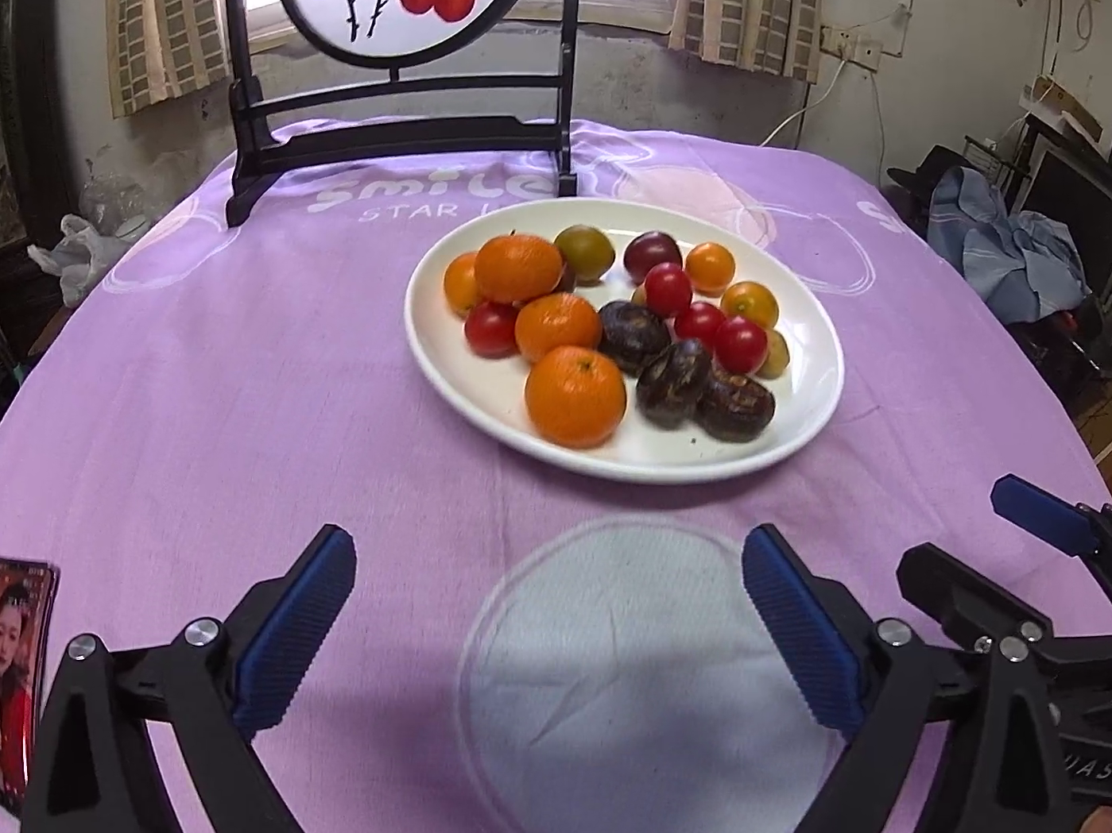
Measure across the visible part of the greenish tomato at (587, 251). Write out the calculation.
Real size ≈ 3.7 cm
Edge pixels: (572, 226), (603, 275)
Size in pixels = sqrt((603 - 572)^2 + (275 - 226)^2) = 58 px
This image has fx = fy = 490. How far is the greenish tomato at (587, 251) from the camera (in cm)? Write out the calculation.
Depth = focal length * real size / size in pixels = 490 * 3.7 / 58 = 31.3 cm
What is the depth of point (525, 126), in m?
0.444
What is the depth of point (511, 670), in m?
0.163
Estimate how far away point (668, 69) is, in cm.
90.6
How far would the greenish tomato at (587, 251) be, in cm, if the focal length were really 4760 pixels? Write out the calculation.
Depth = focal length * real size / size in pixels = 4760 * 3.7 / 58 = 303.7 cm
